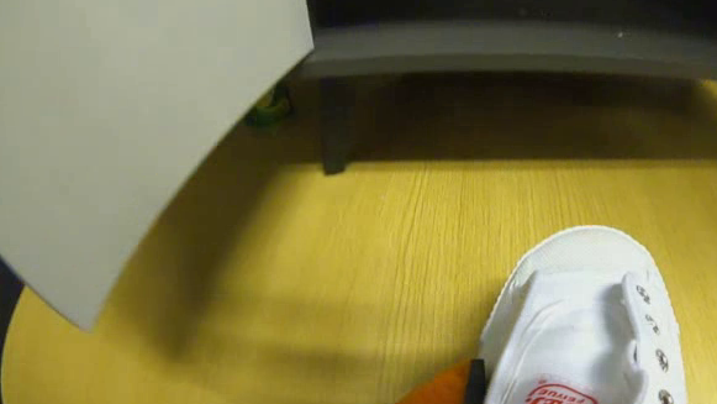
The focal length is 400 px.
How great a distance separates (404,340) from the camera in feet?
0.752

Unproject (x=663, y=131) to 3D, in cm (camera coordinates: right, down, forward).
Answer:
(31.0, -8.4, 31.3)

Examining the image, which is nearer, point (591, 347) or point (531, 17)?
point (591, 347)

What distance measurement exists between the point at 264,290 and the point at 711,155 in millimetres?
433

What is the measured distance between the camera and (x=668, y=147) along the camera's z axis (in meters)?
0.294

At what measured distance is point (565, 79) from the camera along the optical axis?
421mm

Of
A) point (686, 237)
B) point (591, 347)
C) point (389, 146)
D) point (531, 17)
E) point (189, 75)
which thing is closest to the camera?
point (591, 347)

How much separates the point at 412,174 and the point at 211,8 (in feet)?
0.761

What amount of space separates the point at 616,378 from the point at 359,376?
0.160 meters

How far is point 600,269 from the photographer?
0.128 metres

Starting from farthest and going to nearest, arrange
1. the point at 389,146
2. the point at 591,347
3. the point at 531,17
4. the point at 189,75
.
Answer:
the point at 389,146 → the point at 531,17 → the point at 189,75 → the point at 591,347

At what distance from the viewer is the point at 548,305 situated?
0.122 meters

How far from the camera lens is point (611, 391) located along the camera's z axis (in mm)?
86

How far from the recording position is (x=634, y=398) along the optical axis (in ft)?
0.254

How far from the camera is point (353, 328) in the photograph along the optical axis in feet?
0.801

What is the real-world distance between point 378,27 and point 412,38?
53 mm

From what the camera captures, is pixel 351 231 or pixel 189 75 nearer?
pixel 189 75

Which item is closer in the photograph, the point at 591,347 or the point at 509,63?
the point at 591,347

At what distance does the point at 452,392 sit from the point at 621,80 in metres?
0.485

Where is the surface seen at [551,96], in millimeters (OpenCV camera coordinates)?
(214, -138, 396)

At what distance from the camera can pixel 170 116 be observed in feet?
0.521

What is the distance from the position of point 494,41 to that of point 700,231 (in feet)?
0.765

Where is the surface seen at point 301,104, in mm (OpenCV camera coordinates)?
(-76, -134, 481)
